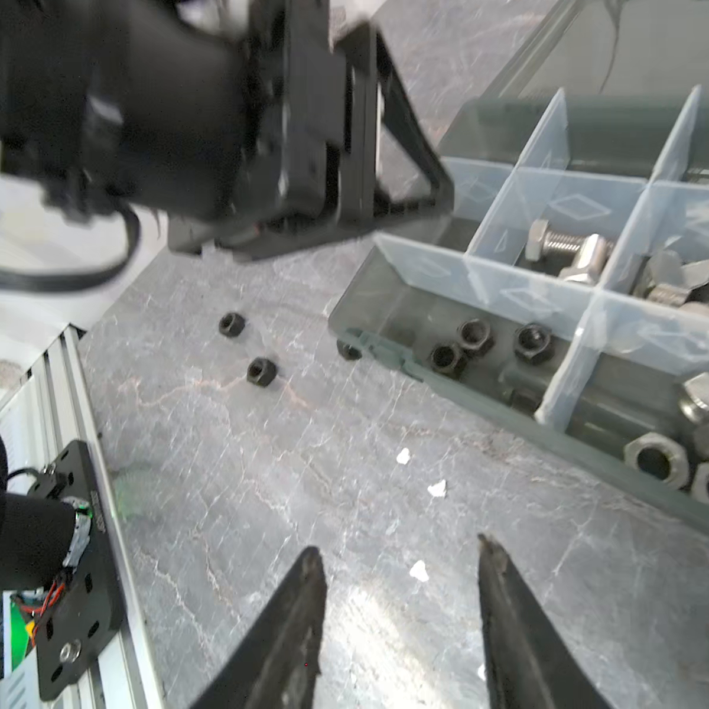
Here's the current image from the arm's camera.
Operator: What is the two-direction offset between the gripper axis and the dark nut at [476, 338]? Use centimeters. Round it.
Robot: 5 to the right, 3 down
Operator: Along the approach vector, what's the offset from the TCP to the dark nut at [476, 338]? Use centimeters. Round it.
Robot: 17
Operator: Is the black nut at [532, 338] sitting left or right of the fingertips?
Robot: right
